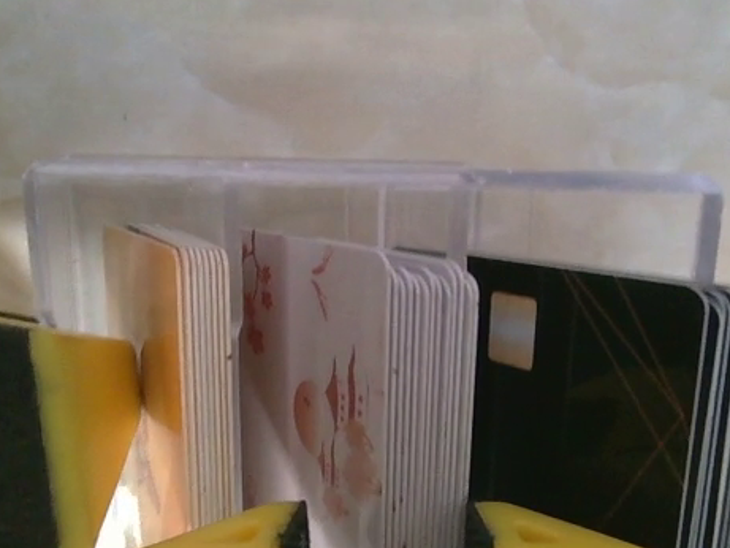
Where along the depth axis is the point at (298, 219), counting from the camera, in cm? Approximately 14.4 cm
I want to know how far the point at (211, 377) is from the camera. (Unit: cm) Approximately 9.5 cm
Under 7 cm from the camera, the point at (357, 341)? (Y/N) N
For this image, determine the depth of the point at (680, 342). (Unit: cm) Approximately 7.2 cm
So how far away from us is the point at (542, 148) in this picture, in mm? Approximately 142 mm
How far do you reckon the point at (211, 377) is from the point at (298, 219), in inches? Approximately 2.3 in
